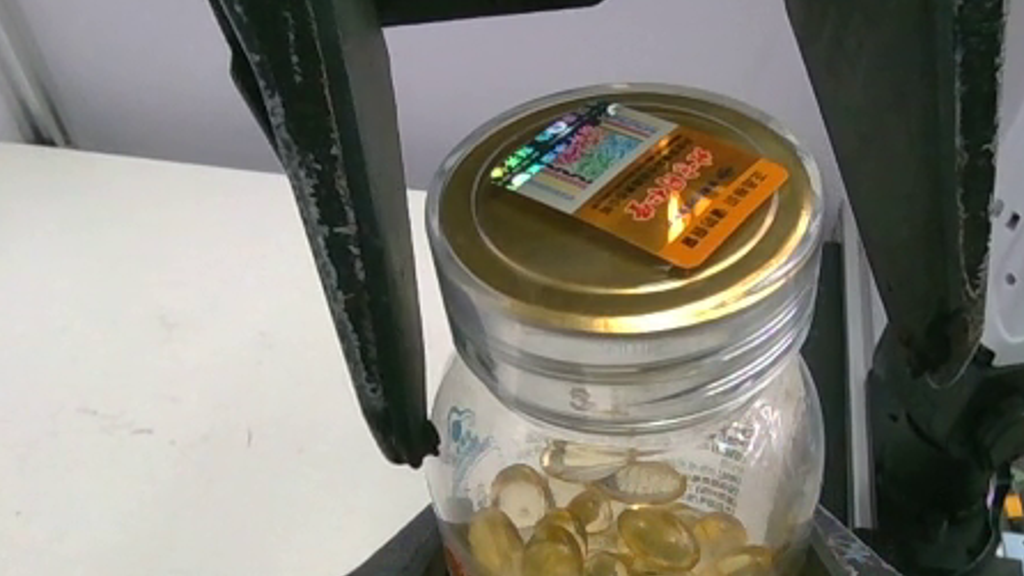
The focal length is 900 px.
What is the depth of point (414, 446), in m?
0.11
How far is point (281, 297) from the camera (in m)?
0.66
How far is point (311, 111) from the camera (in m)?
0.09
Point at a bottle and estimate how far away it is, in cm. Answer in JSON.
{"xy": [627, 235], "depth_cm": 8.4}
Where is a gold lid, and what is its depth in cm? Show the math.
Pixel: (556, 274)
Edge pixels: (430, 209), (818, 209)
Size in the image = 818 - 430 = 388 px
Real size ≈ 3.8 cm
Distance = focal length * real size / size in the image = 900 * 3.8 / 388 = 8.8 cm
